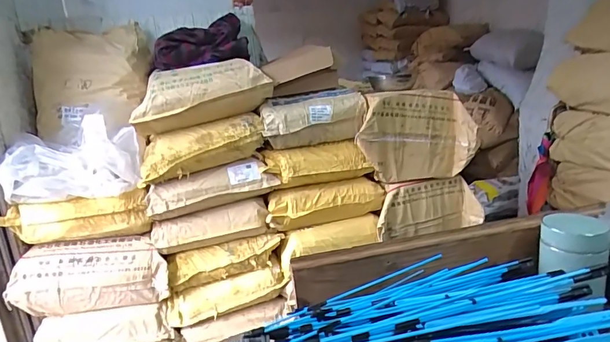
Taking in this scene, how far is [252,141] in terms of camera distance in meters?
1.324

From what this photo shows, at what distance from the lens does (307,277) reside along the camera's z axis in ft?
1.450

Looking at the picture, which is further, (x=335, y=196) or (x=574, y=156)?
(x=574, y=156)

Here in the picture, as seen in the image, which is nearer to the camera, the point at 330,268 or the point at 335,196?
the point at 330,268

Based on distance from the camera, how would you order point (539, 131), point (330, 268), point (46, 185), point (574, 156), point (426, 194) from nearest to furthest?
point (330, 268) → point (46, 185) → point (426, 194) → point (574, 156) → point (539, 131)

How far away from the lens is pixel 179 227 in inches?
52.33

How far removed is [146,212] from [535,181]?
192.7 cm

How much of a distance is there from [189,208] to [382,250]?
98.5 cm

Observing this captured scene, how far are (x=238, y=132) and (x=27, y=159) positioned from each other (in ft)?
2.048

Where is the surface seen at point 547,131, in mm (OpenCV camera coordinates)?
(1218, -199, 2009)

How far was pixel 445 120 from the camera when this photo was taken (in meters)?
1.438

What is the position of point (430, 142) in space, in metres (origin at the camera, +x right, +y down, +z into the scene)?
(0.438, -0.100, 1.400)

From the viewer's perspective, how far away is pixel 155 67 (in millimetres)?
1499

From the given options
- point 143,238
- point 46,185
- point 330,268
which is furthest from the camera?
point 143,238

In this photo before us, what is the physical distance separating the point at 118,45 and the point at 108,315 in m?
0.931

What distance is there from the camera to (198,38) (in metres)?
1.467

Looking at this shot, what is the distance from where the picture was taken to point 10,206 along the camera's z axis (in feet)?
3.866

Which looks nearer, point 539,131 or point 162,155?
point 162,155

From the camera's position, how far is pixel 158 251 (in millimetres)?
1317

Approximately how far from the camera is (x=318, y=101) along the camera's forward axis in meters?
1.379

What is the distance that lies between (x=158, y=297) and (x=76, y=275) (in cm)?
25.6

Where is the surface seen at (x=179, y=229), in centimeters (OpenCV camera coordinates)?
(-41.9, 19.3, 133.2)

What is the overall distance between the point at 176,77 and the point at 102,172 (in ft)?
1.227
